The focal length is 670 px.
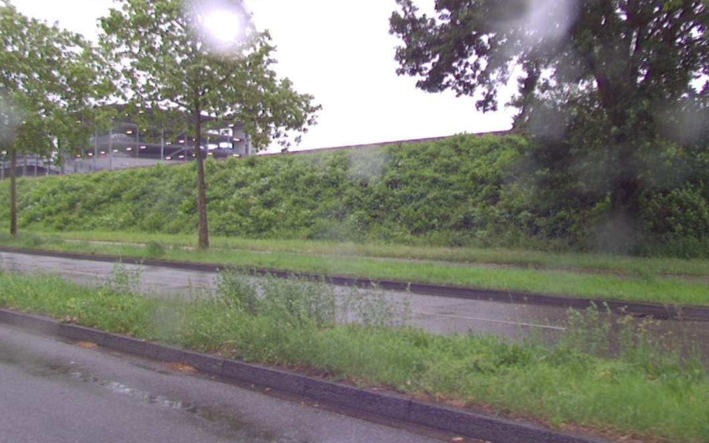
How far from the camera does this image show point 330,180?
3871cm

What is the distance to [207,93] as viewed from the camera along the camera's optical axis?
23032 mm

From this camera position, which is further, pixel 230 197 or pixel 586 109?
pixel 230 197

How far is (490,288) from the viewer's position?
13321 mm

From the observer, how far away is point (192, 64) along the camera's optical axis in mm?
20464

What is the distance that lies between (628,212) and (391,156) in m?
17.4

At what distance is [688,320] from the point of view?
35.3 ft

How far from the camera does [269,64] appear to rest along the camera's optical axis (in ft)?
66.0

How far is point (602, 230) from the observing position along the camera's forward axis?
83.3ft

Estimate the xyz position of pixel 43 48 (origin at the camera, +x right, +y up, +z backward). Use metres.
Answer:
(-14.75, 7.97, -31.27)

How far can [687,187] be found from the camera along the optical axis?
25.5 meters

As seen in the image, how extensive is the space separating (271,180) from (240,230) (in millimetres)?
4728

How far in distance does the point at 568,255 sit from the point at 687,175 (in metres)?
5.85

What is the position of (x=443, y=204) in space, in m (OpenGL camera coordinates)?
(4.14, 0.80, -31.40)

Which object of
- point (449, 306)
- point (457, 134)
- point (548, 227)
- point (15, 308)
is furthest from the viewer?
point (457, 134)

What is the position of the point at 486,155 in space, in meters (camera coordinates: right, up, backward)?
(6.82, 3.33, -34.67)

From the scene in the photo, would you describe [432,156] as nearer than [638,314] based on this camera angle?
No

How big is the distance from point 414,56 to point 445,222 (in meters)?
9.46

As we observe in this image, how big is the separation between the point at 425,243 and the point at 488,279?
576 inches

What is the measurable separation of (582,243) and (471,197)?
7571mm

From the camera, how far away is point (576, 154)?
772 inches

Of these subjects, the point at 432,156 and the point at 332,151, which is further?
the point at 332,151

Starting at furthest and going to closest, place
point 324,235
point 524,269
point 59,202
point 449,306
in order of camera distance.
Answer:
point 59,202, point 324,235, point 524,269, point 449,306
